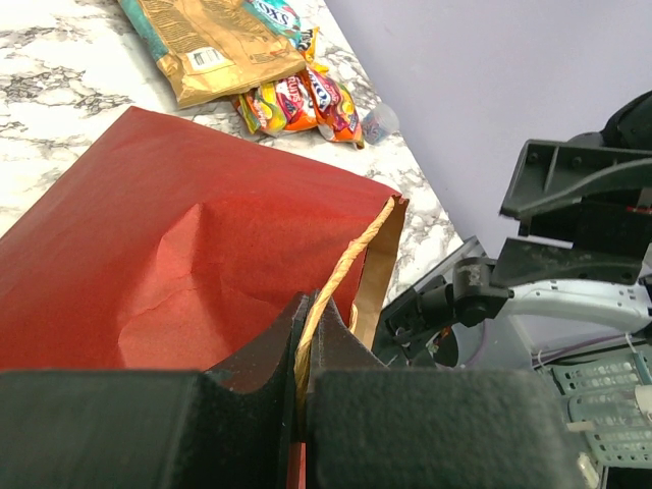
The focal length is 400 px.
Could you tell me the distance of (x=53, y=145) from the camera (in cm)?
38.6

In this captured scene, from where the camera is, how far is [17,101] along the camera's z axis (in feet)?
1.245

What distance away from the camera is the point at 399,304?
0.628 metres

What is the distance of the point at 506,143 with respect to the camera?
0.780 meters

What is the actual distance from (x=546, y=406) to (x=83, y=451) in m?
0.035

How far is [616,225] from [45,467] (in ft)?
1.217

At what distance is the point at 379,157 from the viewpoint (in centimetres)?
76.8

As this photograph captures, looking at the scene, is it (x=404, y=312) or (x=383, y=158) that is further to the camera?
(x=383, y=158)

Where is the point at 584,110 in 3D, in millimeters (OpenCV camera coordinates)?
(443, -243, 688)

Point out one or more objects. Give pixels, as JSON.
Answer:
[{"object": "handle", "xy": [341, 273]}]

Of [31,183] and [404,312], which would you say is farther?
[404,312]

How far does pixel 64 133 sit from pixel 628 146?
1.709 feet

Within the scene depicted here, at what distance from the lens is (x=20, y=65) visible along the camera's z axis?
15.53 inches

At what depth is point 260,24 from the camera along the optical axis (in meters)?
0.588

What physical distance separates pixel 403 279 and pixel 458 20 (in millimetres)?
518

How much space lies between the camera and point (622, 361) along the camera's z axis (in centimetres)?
75.7

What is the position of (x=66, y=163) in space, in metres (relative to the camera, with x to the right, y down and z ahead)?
(-0.258, -0.085, 0.387)

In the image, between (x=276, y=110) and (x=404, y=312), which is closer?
(x=276, y=110)
